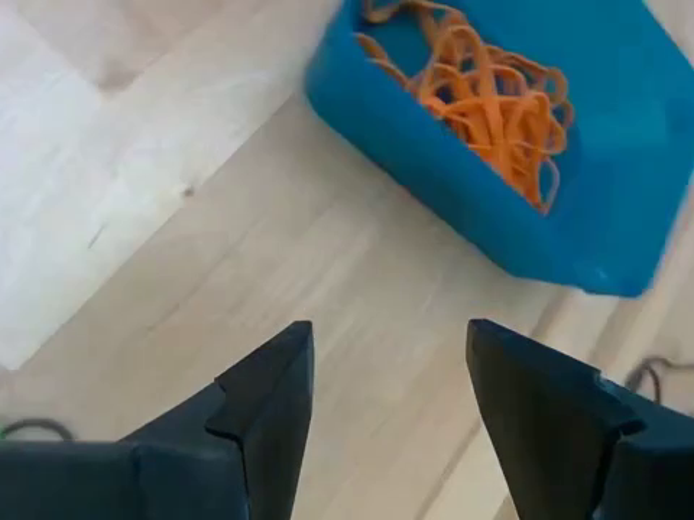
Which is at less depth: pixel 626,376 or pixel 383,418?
pixel 383,418

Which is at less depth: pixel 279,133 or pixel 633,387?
pixel 279,133

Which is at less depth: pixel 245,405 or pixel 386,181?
pixel 245,405

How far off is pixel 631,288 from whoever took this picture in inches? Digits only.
8.4

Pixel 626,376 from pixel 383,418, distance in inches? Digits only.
7.3

